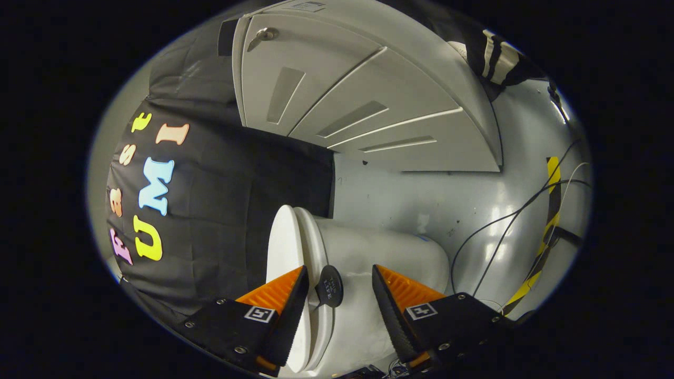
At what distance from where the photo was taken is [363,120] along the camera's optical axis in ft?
0.76

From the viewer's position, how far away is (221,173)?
75.9cm

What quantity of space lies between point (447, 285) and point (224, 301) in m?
0.48

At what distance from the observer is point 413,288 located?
9.6 cm

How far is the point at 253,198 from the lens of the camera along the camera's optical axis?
2.747 feet

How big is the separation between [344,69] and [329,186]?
39.25 inches

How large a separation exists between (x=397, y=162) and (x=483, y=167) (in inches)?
8.76

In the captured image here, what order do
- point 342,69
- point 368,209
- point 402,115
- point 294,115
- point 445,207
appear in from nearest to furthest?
1. point 342,69
2. point 402,115
3. point 294,115
4. point 445,207
5. point 368,209

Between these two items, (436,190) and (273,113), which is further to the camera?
(436,190)

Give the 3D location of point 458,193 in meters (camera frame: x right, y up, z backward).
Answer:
(0.298, 0.007, -0.372)

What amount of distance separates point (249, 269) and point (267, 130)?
82.7cm

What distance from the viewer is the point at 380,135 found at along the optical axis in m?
0.27

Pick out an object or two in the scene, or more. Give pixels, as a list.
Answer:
- toilet lid [283,247]

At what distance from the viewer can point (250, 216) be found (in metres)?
0.82

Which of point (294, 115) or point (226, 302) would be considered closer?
point (226, 302)

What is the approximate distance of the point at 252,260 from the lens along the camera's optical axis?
0.79 m

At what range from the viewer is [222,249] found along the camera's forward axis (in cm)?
71.8

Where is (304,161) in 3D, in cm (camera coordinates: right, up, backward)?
(-23.6, 24.9, -103.3)
